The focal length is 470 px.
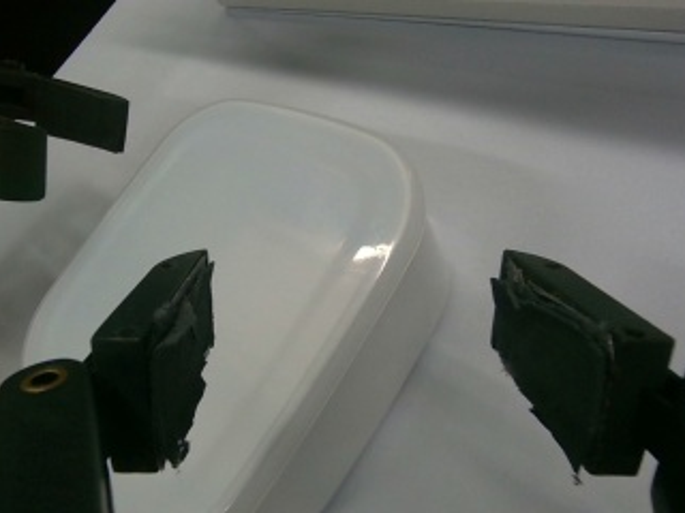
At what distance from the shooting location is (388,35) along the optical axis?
24.5 cm

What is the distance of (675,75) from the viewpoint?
0.172 meters

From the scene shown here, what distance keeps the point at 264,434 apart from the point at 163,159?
11.0 cm

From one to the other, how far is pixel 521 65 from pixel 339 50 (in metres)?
0.100

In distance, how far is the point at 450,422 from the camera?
6.02 inches

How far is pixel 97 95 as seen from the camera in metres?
0.192

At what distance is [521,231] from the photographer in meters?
0.171

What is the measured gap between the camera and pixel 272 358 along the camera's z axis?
11.4cm

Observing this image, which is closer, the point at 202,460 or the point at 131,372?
the point at 131,372

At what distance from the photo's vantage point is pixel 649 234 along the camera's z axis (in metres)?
0.154

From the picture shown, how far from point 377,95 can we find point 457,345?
130 mm

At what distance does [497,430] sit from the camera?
0.147 meters

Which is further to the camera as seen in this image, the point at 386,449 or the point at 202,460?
the point at 386,449

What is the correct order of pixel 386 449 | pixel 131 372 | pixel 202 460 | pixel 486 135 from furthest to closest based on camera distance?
pixel 486 135, pixel 386 449, pixel 202 460, pixel 131 372

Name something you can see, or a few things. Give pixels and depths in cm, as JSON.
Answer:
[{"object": "lid", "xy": [257, 266], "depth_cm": 12.8}]

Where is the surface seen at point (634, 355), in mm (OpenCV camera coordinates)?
(40, 14, 67)

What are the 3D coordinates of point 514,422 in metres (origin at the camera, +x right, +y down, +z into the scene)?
(0.053, 0.051, 0.146)

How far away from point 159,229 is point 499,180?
0.127 metres
